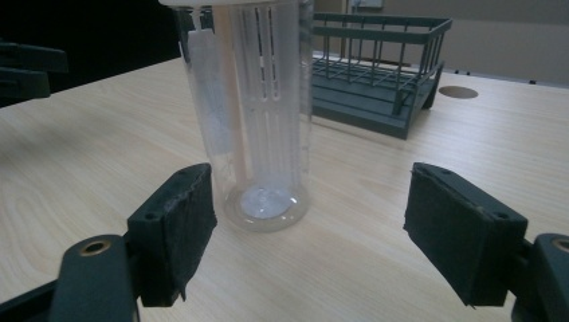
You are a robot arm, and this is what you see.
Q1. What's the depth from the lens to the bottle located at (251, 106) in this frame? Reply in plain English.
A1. The bottle located at (251, 106) lies at roughly 16.2 cm from the camera.

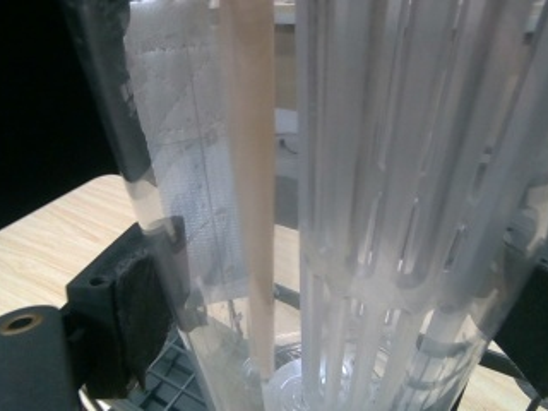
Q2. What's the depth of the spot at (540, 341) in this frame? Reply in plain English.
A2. The spot at (540, 341) lies at roughly 6.9 cm from the camera.

